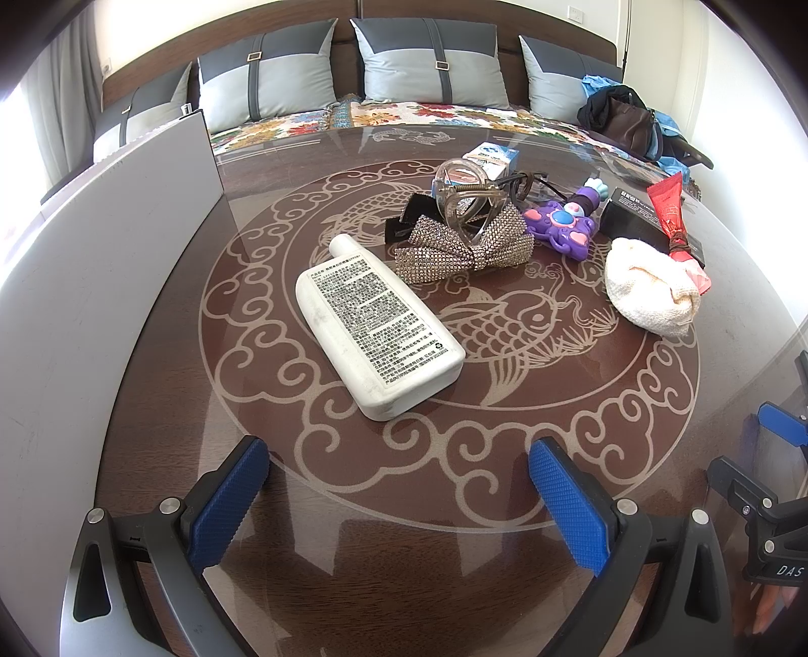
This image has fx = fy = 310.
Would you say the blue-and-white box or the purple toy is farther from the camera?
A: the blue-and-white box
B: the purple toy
A: the blue-and-white box
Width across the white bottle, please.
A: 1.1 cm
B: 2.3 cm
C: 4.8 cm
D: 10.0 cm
C: 4.8 cm
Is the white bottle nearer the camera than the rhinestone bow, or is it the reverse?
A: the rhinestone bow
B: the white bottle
B: the white bottle
